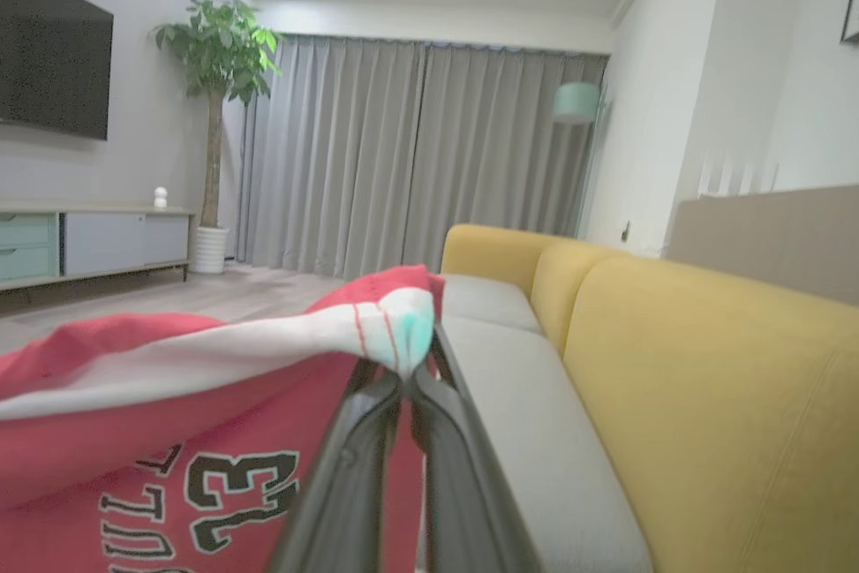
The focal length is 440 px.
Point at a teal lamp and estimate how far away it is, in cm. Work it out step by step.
Position in the image: (576, 101)
Endpoints: (576, 81), (576, 124)
Size in pixels = 124 − 81 = 43 px
True size ≈ 26.2 cm
Distance from the camera = focal length × true size ÷ size in pixels = 440 × 26.2 ÷ 43 = 268.1 cm
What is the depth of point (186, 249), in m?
2.89
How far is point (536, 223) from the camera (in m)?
3.41
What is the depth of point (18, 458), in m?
0.11
